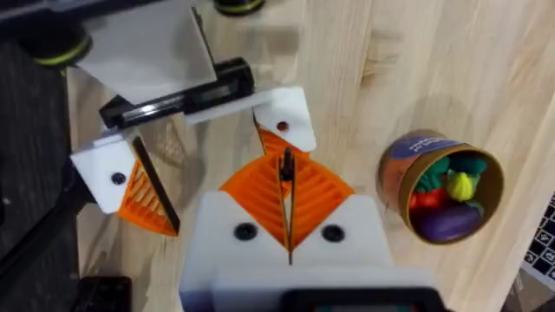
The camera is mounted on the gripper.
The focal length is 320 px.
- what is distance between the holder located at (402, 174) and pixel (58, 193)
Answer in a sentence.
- Going straight from the holder located at (402, 174) to pixel (58, 193) covers 128.2 cm.
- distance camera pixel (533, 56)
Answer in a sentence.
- The distance between the lens and pixel (533, 56) is 46.4 cm.
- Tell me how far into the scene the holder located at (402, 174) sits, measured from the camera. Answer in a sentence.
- The camera sees the holder located at (402, 174) at a depth of 40.6 cm.
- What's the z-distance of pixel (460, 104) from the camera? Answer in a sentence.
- Looking through the camera, pixel (460, 104) is about 46.8 cm away.
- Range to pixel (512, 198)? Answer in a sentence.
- The distance from the camera to pixel (512, 198) is 54.8 cm.
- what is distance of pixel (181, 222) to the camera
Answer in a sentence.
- The camera sees pixel (181, 222) at a depth of 45.1 cm.
